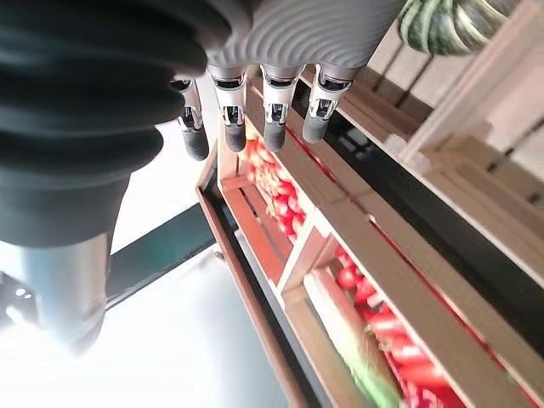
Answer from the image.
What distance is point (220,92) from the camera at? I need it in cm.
approx. 14.1 cm
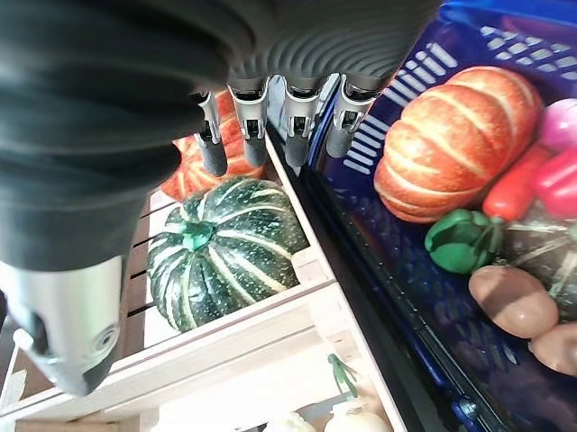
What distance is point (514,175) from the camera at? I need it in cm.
approx. 34.1 cm
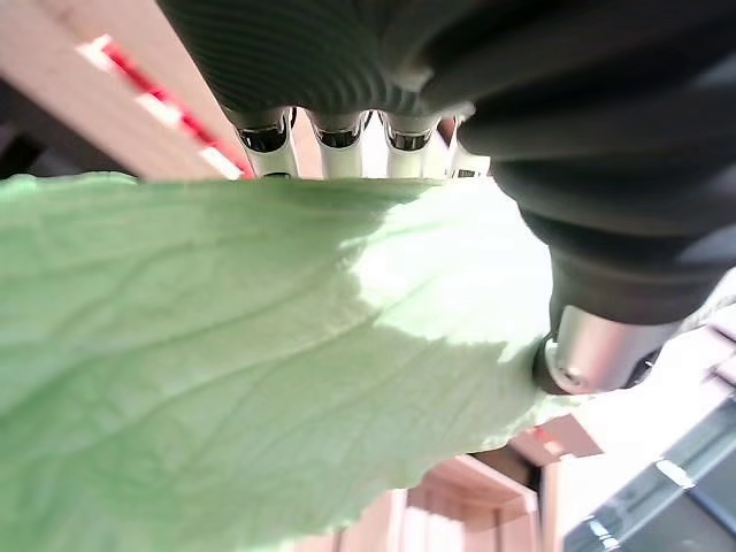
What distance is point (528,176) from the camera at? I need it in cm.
approx. 6.3 cm
